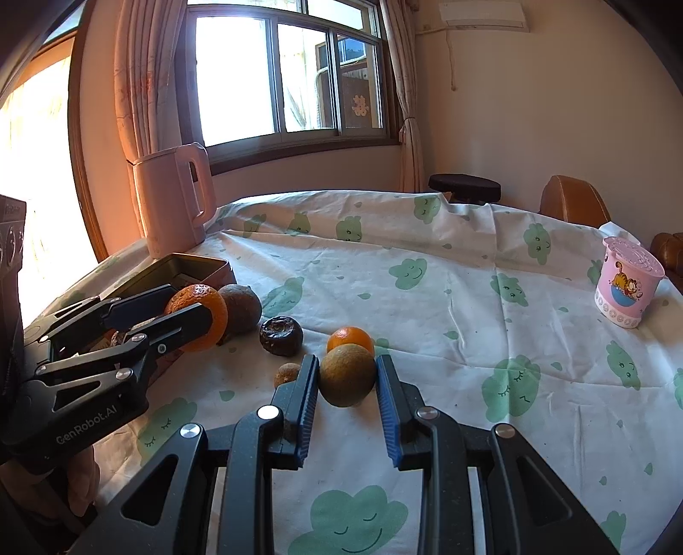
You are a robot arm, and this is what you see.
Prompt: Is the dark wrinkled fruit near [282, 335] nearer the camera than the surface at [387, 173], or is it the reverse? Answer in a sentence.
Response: The nearer one is the dark wrinkled fruit near [282, 335].

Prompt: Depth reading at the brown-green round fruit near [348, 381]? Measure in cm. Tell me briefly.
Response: About 10.4 cm from the camera.

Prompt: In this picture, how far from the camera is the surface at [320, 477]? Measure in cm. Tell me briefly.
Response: Roughly 12.6 cm from the viewpoint.

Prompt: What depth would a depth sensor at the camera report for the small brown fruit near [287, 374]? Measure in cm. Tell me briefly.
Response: About 16.9 cm from the camera.

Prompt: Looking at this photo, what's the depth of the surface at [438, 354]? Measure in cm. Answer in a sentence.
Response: The camera is 19.9 cm from the surface at [438, 354].

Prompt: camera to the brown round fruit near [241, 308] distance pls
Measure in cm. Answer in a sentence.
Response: It's about 22.0 cm away.

